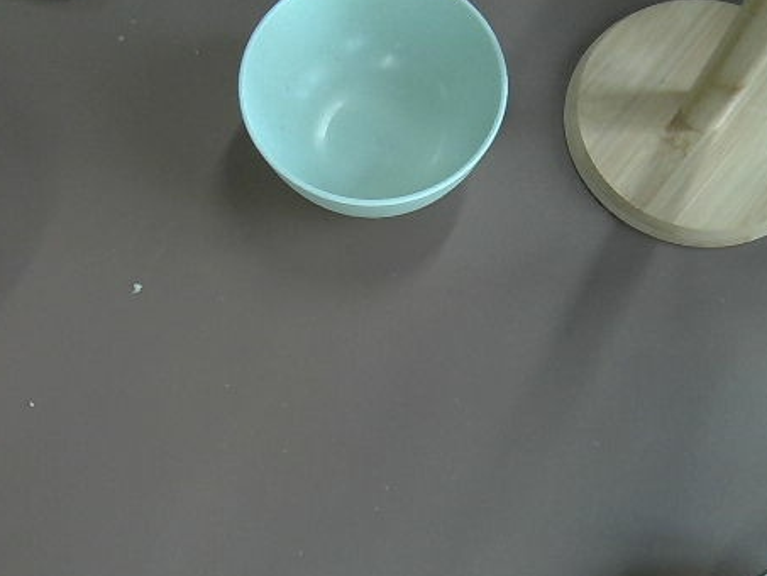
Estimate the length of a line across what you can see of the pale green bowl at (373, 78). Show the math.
Real size ≈ 13.2 cm
Edge pixels: (239, 97), (505, 97)
Apparent size = 505 − 239 = 266 px
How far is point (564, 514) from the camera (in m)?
0.398
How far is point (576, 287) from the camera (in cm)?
42.5
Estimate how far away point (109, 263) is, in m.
0.430
